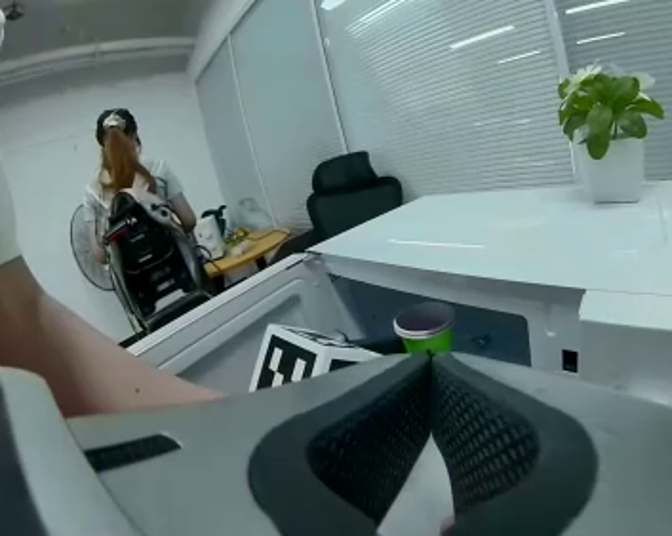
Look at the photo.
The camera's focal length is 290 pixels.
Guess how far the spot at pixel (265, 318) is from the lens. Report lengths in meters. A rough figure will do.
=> 0.38
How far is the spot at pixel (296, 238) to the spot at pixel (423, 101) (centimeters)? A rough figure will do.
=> 105
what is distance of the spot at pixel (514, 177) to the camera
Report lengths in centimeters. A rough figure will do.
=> 91
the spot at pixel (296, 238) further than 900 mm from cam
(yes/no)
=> Yes
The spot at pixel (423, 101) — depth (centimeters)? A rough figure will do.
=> 105
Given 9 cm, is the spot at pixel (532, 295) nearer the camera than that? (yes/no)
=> No
